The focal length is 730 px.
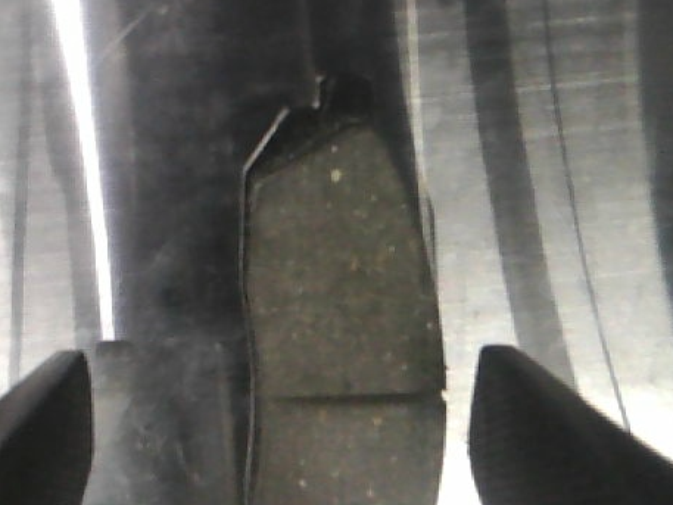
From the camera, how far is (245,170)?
0.435ft

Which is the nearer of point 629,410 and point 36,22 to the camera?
point 36,22

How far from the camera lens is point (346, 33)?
13.3 cm

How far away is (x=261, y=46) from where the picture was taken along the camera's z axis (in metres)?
0.129

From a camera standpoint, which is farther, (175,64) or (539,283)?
(539,283)

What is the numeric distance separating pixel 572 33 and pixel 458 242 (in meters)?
0.044

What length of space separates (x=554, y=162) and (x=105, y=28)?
88mm

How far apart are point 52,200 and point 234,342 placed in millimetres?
44

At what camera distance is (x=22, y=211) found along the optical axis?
13.4 cm

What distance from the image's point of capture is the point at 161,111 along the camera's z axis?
13.0 cm

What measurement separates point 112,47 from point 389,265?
2.52 inches

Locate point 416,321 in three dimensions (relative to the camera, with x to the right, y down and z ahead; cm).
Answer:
(1.5, 1.3, 13.8)

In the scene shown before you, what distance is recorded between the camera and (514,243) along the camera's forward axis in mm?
148

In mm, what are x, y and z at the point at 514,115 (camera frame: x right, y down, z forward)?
(34, -26, 142)

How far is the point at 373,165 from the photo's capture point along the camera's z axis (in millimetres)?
132

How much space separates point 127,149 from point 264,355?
4.6 centimetres

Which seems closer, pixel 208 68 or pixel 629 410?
pixel 208 68

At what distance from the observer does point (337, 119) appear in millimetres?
132

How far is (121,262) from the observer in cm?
13.6

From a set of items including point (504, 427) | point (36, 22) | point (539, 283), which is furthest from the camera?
point (539, 283)

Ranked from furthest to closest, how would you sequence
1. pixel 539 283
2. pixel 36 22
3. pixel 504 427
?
1. pixel 539 283
2. pixel 36 22
3. pixel 504 427

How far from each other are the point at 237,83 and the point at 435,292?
0.053 meters

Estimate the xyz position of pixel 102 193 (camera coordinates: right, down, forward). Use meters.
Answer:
(-0.044, -0.011, 0.132)
